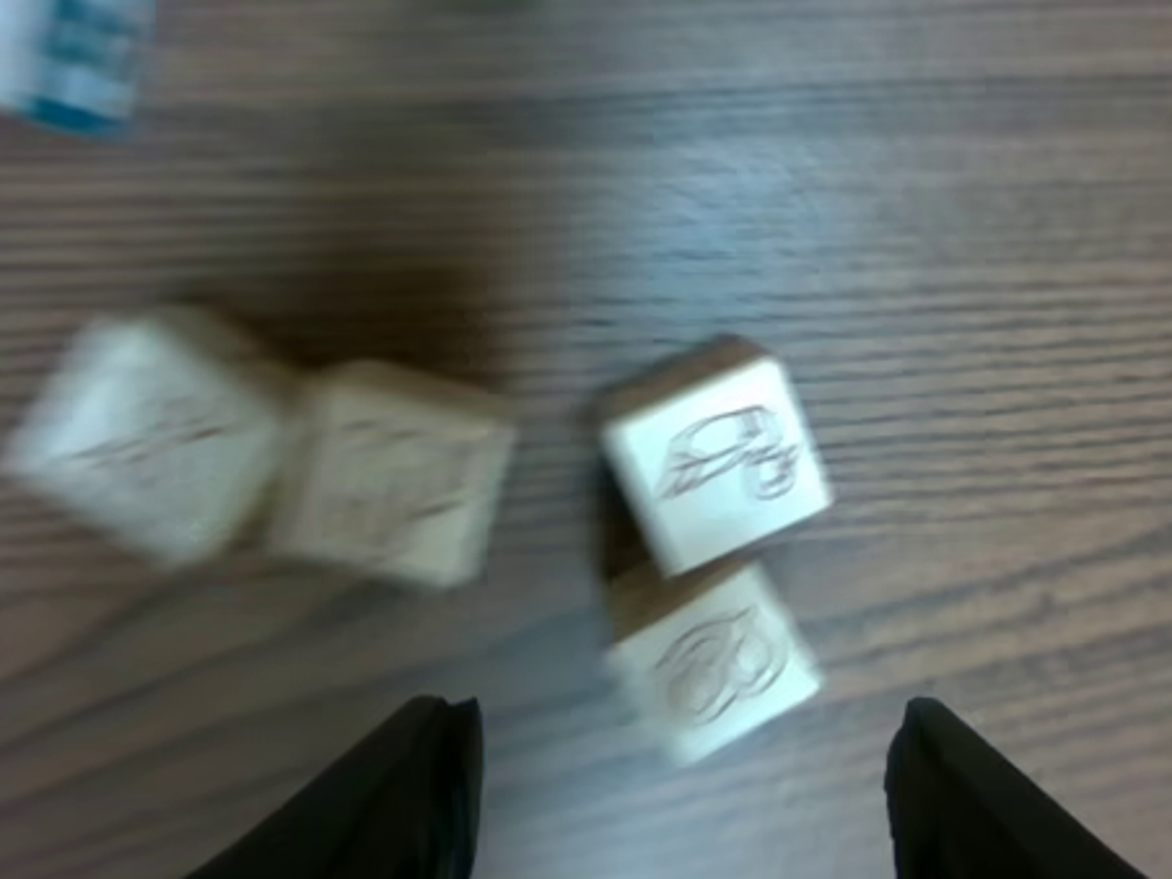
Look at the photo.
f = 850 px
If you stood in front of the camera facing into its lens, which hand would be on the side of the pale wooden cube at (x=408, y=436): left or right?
right
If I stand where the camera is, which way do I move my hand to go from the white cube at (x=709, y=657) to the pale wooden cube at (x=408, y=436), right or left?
left
